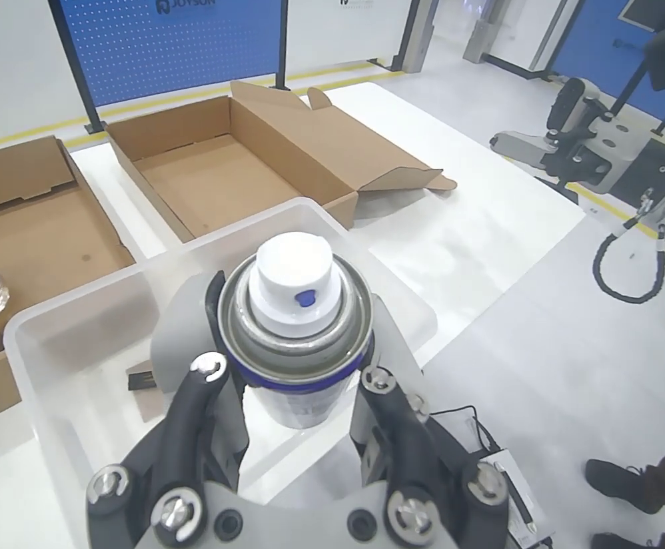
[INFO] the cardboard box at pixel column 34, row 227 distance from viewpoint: 37 centimeters
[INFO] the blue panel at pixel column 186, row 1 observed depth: 191 centimeters
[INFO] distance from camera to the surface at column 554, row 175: 32 centimeters
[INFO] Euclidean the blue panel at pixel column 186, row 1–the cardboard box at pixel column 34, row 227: 229 centimeters
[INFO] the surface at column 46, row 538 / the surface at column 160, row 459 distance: 27 centimeters
